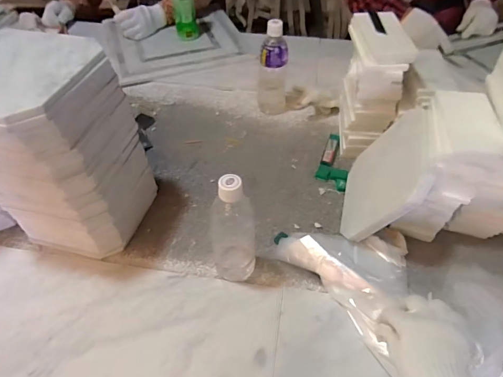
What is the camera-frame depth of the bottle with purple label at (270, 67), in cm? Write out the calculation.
Opposite edges: (275, 18), (270, 115)
Actual span across the line of sight ≈ 22.2 cm
Span in pixels = √((275 − 270)² + (115 − 18)²) = 97 px
Focal length ≈ 360 px
Depth = focal length × actual span / span in pixels = 360 × 22.2 / 97 = 82.4 cm
